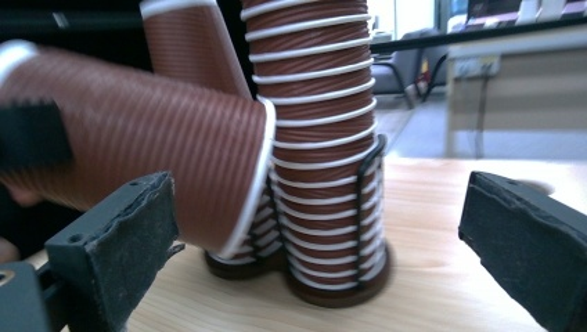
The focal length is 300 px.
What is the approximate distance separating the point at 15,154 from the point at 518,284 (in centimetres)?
15.7

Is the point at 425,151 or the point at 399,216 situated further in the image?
the point at 425,151

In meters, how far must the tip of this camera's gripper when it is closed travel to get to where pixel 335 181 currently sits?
0.102

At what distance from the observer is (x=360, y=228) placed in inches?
8.81

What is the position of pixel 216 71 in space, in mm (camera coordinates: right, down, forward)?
(-62, -77, 244)

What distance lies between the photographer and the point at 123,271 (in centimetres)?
6.5

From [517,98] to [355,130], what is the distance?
1.499 metres

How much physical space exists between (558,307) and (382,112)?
3.498 m

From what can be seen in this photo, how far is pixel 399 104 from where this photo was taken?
357.5 centimetres

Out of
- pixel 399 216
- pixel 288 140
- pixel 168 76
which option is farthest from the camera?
pixel 399 216

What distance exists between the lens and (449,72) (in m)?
1.416

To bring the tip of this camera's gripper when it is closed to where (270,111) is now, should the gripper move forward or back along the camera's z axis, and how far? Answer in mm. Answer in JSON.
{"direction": "forward", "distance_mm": 34}

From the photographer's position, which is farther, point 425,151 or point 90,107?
point 425,151

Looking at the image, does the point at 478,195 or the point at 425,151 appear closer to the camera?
the point at 478,195

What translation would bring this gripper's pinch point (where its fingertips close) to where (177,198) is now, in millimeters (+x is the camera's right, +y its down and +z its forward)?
(-58, 7, 15)

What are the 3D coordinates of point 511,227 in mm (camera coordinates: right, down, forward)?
(54, 15, 73)

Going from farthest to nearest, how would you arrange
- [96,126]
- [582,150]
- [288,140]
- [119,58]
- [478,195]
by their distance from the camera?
[582,150], [119,58], [288,140], [96,126], [478,195]

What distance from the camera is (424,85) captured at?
3623 millimetres

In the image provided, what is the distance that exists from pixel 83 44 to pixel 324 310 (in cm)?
113.7

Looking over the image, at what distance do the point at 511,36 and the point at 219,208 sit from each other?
1.181m

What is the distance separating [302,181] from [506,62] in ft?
4.897

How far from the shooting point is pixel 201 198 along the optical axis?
0.128m

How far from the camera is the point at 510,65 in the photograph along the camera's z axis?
1296 millimetres

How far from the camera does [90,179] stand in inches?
4.80

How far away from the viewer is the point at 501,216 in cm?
7.6

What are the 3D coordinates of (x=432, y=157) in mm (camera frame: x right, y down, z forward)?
(960, -60, 2061)

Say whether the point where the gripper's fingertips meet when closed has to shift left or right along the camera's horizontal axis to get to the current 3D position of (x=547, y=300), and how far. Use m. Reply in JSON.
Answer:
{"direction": "right", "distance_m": 0.047}
